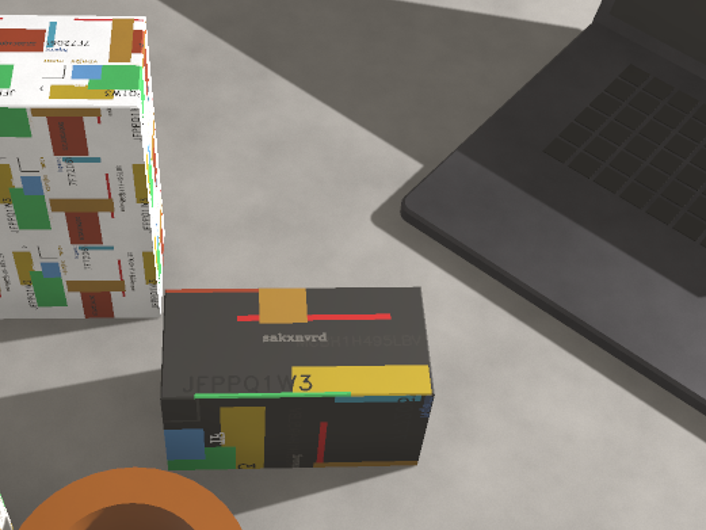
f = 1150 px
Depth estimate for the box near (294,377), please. approx. 21.8 inches
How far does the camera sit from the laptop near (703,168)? approx. 29.3 inches
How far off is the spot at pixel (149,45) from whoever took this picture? approx. 31.4 inches
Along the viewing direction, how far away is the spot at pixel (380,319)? approx. 22.8 inches
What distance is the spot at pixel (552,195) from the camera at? approx. 28.4 inches
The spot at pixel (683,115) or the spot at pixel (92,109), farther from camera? the spot at pixel (683,115)
